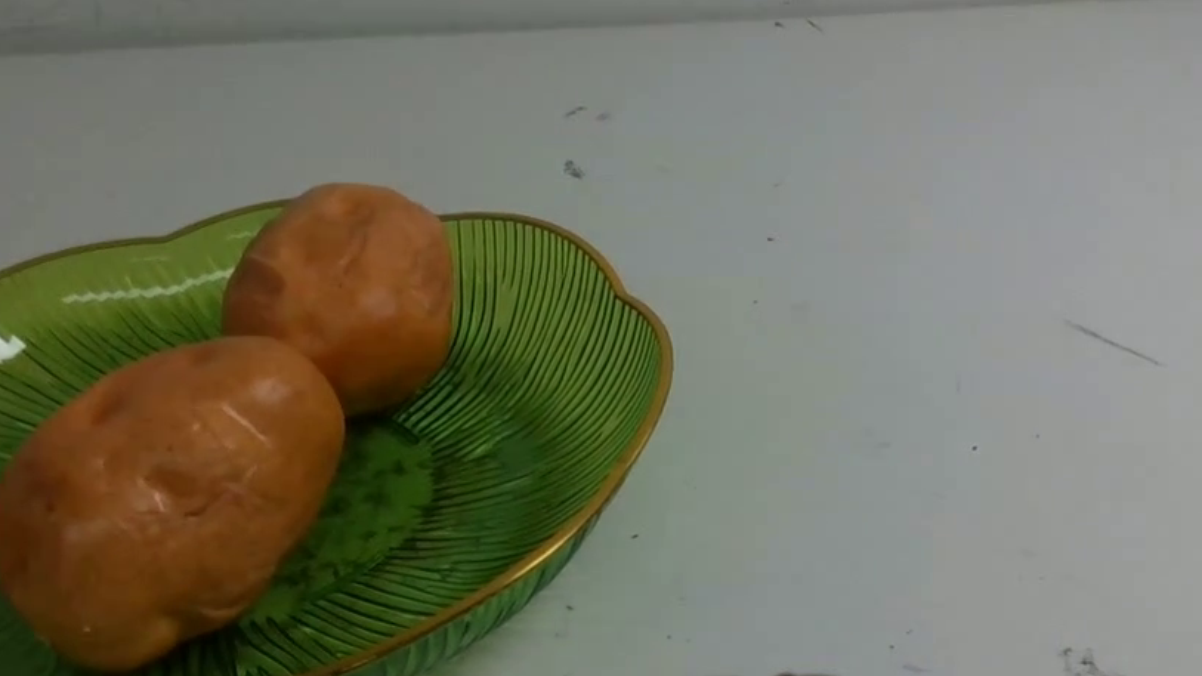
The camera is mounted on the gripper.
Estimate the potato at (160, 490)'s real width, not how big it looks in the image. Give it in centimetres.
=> 8.8 centimetres
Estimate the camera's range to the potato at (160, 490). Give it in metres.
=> 0.309 metres
